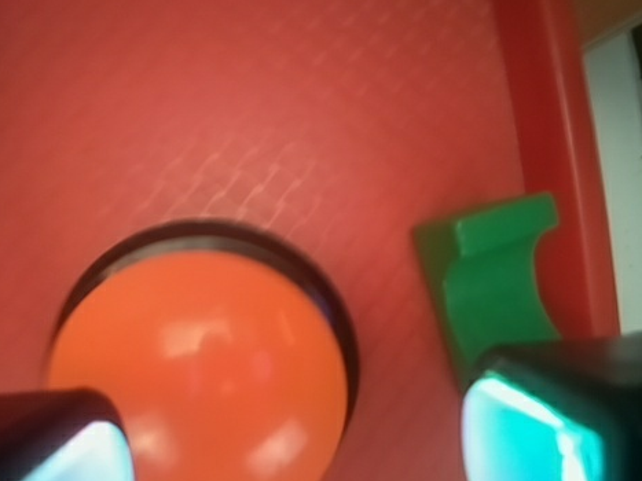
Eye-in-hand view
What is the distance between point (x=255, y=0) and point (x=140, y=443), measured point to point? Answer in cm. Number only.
12.4
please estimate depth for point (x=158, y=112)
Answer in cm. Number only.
12.9
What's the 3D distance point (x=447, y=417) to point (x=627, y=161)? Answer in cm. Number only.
10.9
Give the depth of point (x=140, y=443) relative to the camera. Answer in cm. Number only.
9.7
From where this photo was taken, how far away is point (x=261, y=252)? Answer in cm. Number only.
11.1
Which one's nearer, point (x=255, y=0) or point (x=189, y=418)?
point (x=189, y=418)
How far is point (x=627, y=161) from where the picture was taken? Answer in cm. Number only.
15.8
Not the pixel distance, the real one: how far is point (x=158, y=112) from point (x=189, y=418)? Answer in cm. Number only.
8.5
